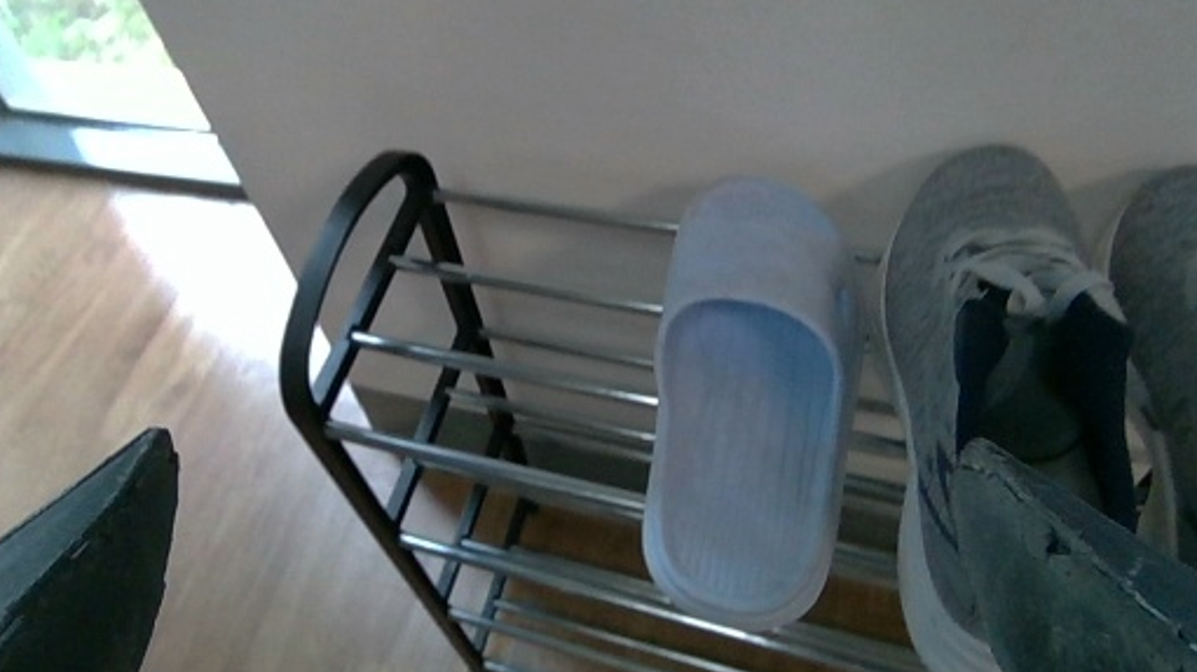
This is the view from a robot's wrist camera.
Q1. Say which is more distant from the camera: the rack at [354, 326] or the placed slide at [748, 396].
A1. the rack

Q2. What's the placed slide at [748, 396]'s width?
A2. 0.090m

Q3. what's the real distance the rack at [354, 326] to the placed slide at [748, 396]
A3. 0.221m

